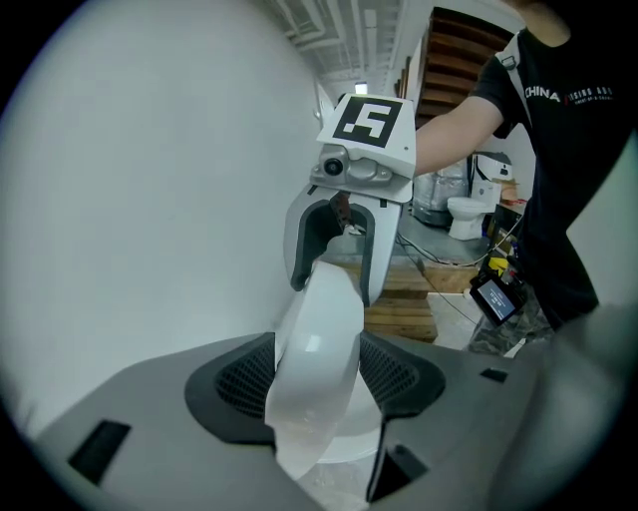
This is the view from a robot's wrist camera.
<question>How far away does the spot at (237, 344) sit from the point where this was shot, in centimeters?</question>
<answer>about 7 cm</answer>
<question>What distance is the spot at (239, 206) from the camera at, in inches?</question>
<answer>about 23 in</answer>
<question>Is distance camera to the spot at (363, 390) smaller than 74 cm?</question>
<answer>yes</answer>
